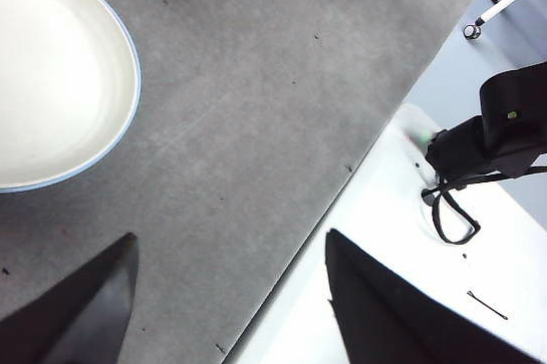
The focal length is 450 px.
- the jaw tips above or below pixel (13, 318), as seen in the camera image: Above
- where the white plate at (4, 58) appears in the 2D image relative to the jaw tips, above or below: Above
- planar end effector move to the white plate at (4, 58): Left 16.7 centimetres and up 0.7 centimetres
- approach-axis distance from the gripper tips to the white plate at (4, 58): 22.6 centimetres
